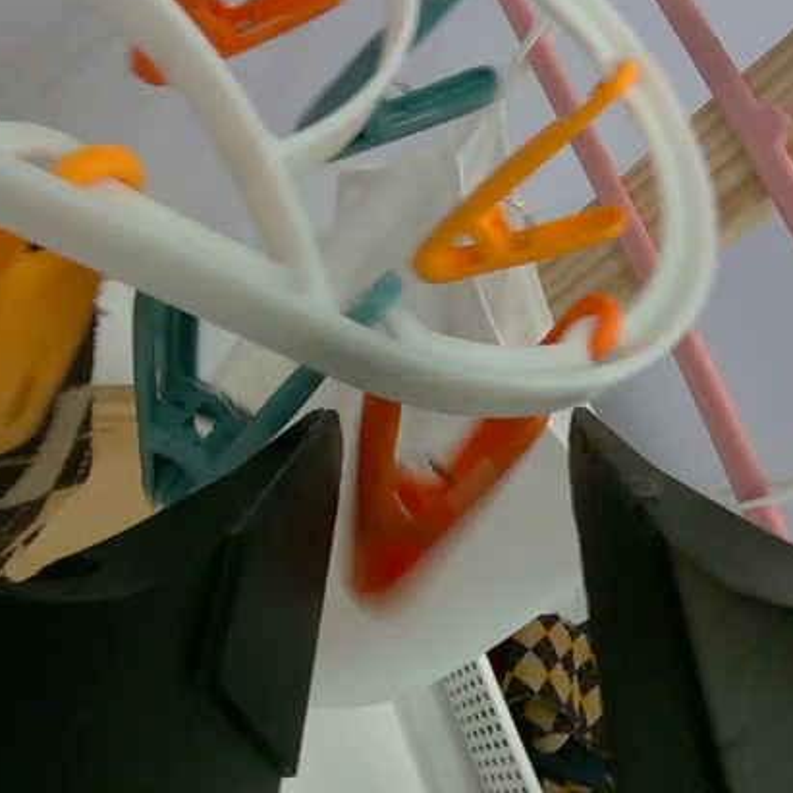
What's the depth to the orange plastic clip at [10, 315] in inches?
Answer: 4.1 inches
Sideways move to line up with the orange plastic clip at [10, 315], please. (Unit: inches)
Answer: Left 2.4 inches
